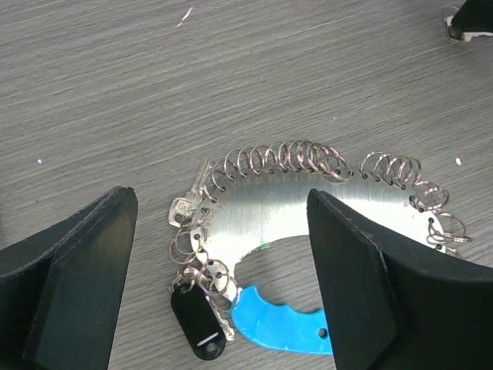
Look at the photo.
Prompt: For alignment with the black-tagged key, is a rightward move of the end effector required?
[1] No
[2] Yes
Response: [1] No

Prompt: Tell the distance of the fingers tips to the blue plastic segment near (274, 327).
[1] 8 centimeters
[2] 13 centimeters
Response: [2] 13 centimeters

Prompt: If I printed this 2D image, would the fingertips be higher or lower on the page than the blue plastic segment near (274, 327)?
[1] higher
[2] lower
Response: [1] higher

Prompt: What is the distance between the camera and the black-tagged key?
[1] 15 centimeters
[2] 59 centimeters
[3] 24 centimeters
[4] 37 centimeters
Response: [3] 24 centimeters

